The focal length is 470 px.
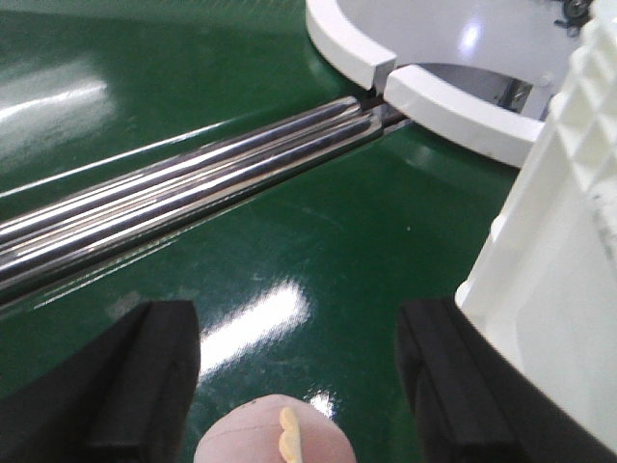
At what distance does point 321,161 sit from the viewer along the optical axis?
0.48 m

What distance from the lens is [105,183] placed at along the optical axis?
1.451 feet

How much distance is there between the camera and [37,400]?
71mm

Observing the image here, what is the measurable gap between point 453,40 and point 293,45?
45.4 cm

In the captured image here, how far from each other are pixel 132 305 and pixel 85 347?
0.27 m

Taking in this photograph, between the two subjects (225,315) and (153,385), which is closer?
(153,385)

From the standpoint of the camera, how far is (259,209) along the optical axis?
41.8 cm

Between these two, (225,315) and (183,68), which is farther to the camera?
(183,68)

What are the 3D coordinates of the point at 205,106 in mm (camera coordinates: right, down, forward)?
(-102, -116, 529)

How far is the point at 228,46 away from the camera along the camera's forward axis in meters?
0.62

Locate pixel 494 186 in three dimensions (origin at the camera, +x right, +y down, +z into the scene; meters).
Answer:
(0.184, -0.023, 0.448)

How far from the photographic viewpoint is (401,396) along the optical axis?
0.31m

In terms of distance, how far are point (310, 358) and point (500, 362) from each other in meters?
0.25

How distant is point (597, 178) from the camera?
18.2 centimetres

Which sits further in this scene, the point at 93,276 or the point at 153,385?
the point at 93,276

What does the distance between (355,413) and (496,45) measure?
84.8cm

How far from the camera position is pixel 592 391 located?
19.5cm

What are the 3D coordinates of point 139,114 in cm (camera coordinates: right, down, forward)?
(-17.0, -10.4, 51.3)

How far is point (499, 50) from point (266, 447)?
3.037 feet

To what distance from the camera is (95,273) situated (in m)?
0.36

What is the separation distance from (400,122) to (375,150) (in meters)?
0.07

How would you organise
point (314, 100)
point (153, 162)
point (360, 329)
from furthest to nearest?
1. point (314, 100)
2. point (153, 162)
3. point (360, 329)

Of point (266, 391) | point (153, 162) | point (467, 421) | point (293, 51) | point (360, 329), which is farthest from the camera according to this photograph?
point (293, 51)
